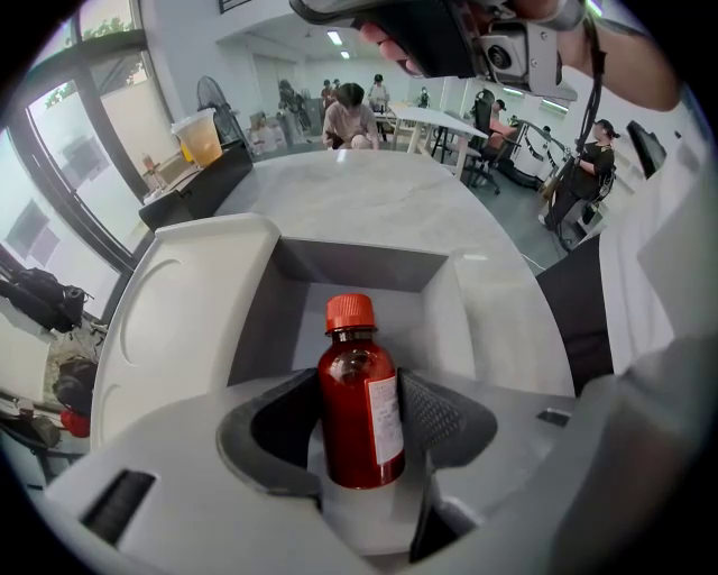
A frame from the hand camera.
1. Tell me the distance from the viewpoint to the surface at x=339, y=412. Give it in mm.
84 mm
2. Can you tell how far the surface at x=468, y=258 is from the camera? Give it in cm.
18.5 cm
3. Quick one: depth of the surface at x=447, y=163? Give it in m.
1.660 m
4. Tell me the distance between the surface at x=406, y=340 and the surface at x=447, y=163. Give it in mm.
2424 mm
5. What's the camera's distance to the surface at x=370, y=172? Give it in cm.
29.6 cm
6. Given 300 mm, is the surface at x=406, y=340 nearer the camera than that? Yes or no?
yes
